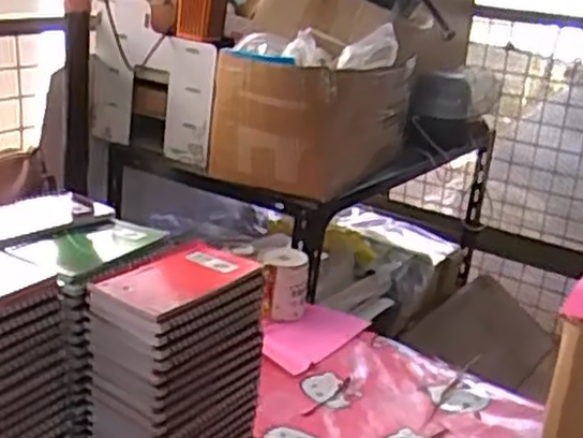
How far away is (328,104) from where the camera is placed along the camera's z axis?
1184 mm

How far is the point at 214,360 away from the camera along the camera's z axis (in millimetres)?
661

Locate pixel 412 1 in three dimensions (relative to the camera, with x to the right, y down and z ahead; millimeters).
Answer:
(198, -357, 1287)

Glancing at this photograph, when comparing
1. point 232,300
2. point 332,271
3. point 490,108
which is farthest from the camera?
point 490,108

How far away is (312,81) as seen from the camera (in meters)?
1.185

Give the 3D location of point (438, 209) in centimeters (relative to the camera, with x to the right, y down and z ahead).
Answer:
(38.3, -2.4, 203.9)

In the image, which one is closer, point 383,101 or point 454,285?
point 383,101

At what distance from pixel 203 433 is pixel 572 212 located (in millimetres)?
1443

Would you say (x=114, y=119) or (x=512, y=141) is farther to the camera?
(x=512, y=141)

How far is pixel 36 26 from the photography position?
52.80 inches

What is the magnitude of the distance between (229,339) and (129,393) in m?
0.096

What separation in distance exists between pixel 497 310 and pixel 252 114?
37.60 inches

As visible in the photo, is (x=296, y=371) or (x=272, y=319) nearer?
(x=296, y=371)

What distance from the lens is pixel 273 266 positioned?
3.928 ft

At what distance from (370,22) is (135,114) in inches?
18.14

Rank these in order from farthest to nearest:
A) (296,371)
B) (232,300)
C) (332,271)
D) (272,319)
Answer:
(332,271) > (272,319) > (296,371) > (232,300)

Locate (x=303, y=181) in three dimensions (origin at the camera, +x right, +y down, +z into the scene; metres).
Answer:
(0.020, -0.060, 1.259)

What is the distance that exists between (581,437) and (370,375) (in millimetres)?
461

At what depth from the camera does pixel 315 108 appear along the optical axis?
1186 millimetres

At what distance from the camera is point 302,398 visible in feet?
3.302

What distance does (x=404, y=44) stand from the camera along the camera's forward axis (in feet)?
4.691

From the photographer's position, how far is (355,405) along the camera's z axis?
101.3 centimetres

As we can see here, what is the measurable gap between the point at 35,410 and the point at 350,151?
0.739 metres
